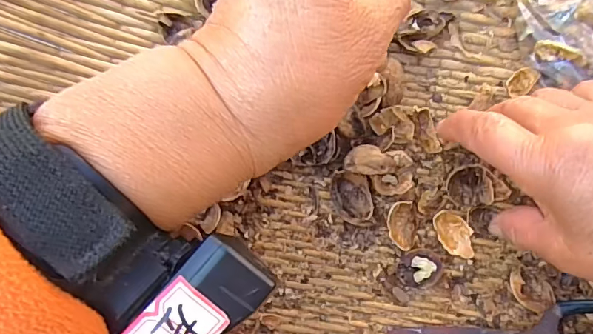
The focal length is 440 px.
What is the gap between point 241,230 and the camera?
0.948ft

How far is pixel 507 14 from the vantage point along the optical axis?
28.9 centimetres

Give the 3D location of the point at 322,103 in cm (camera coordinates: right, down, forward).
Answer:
(0.9, -2.1, 14.7)

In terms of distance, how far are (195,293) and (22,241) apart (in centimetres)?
5.1

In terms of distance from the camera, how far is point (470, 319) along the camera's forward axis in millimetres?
269

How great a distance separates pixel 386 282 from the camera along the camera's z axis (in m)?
0.28

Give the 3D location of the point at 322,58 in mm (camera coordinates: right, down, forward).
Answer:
(9, -34, 142)

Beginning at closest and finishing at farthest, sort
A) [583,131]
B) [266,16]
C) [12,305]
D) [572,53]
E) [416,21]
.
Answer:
[12,305]
[266,16]
[583,131]
[572,53]
[416,21]

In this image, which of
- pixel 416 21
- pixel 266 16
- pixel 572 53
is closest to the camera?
pixel 266 16

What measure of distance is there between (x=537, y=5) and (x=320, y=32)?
19.6 centimetres

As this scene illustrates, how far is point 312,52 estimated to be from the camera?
0.462 feet

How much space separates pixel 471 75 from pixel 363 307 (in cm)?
17.2

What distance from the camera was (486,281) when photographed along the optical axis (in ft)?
0.90

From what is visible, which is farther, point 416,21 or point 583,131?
point 416,21

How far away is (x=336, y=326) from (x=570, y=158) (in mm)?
176

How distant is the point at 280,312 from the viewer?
283mm

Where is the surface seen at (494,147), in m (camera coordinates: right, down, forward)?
(0.095, -0.009, 0.200)

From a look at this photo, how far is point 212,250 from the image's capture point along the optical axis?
0.497 ft

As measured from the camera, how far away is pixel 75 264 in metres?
0.12

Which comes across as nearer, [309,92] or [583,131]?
[309,92]

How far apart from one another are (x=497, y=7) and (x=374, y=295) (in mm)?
211

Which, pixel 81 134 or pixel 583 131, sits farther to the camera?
pixel 583 131

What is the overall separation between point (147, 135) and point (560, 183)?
16.3 cm
